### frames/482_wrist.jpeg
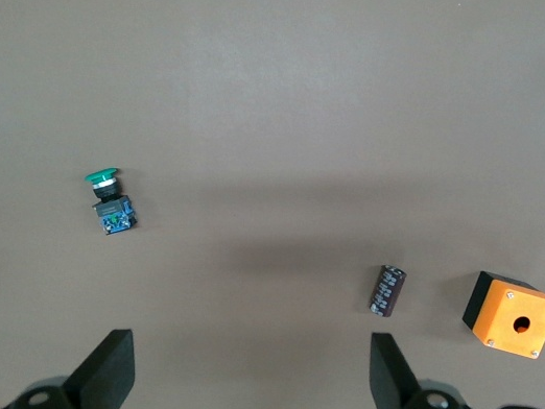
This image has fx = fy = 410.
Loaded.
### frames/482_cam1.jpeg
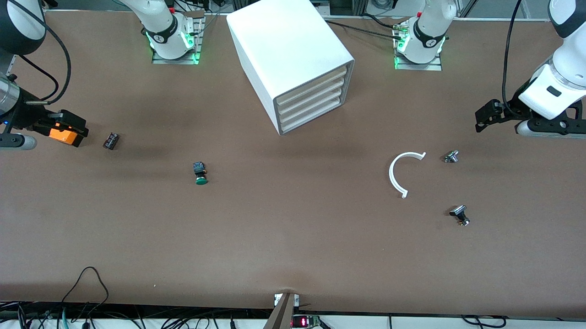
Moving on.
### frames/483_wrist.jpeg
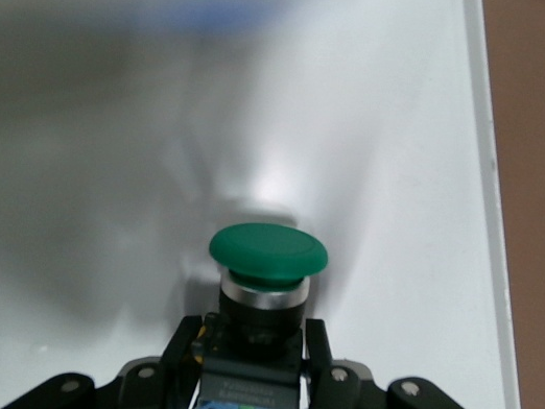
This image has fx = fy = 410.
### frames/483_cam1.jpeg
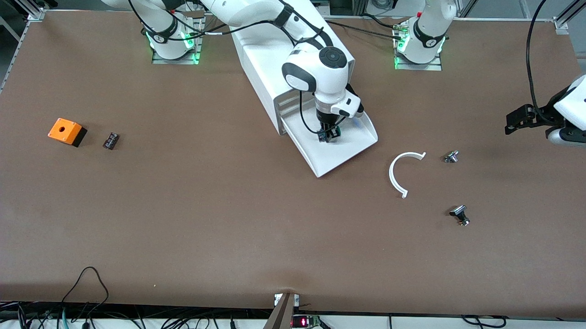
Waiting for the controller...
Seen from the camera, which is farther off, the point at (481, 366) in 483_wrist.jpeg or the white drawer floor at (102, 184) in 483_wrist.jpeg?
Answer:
The point at (481, 366) in 483_wrist.jpeg, by depth.
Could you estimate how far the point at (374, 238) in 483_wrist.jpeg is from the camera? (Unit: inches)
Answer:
Roughly 7.3 in.
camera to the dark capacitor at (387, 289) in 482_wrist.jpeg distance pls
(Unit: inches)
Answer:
Looks like 20.3 in.
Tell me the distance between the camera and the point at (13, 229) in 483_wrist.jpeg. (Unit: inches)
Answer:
6.0 in from the camera.
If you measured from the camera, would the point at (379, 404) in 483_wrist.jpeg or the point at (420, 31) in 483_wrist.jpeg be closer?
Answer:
The point at (379, 404) in 483_wrist.jpeg, by the look of it.
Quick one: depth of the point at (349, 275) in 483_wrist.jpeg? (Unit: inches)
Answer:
That's 7.3 in.
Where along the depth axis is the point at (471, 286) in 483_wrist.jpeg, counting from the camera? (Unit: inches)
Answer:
8.0 in or so.
